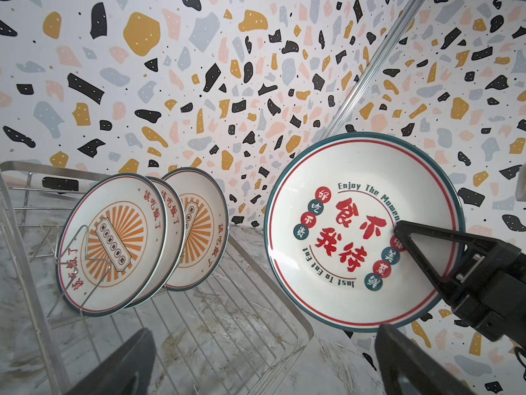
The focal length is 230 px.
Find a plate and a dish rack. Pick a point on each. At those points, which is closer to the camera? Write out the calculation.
Plate: pixel (363, 180), depth ≈ 25.6 cm
Dish rack: pixel (231, 332), depth ≈ 42.8 cm
Depths: 25.6 < 42.8
Closer: plate
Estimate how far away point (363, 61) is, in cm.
76.6
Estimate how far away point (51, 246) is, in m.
0.354
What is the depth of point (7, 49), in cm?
33.7
